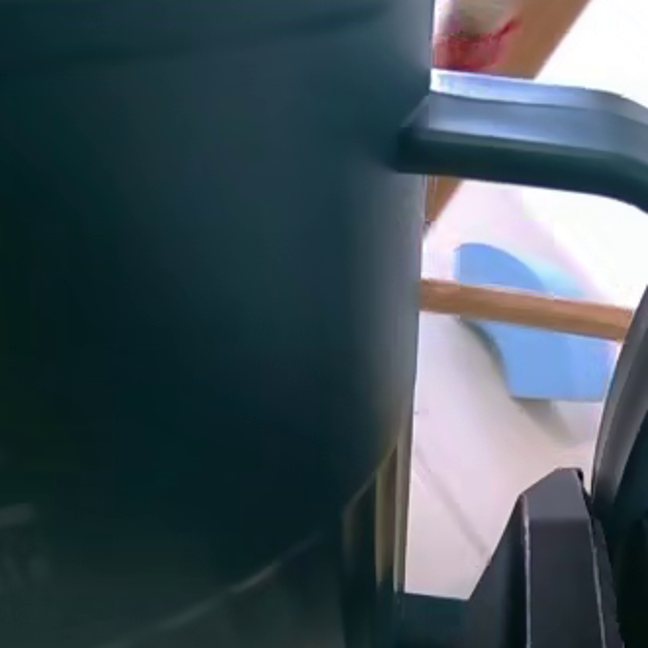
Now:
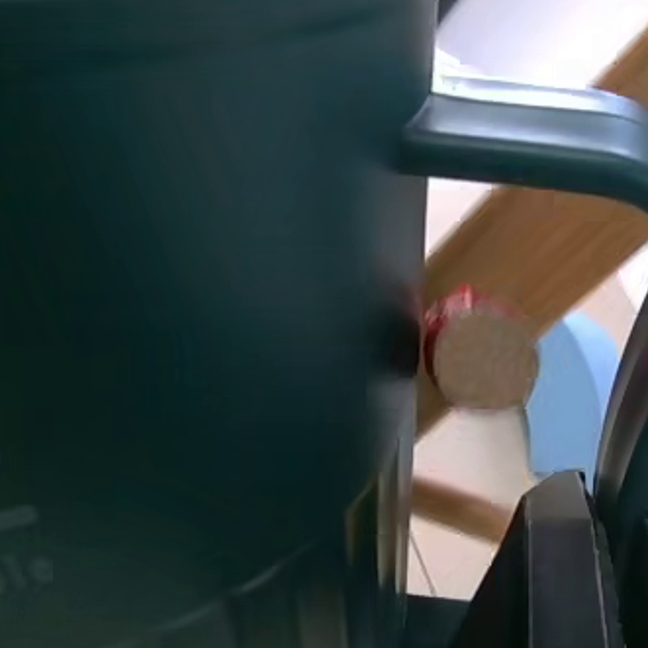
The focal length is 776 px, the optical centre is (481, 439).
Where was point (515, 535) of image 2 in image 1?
on the gripper
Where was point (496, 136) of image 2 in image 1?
moved
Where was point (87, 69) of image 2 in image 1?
on the gripper
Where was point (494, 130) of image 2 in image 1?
moved
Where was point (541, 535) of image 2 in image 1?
on the gripper
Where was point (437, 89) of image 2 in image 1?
on the gripper
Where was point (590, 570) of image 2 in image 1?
on the gripper
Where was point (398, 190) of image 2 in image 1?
on the gripper
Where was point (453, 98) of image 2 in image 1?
on the gripper
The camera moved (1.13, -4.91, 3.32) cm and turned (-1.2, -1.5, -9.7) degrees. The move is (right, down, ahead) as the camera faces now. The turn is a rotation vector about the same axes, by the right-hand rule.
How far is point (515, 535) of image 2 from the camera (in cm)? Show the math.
Match in image 1: it moves with the camera, so can't triangulate
Depth by eye ≈ 7.5 cm
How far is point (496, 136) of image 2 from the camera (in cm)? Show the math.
Match in image 1: it moved, so can't triangulate
Depth by eye ≈ 6.0 cm
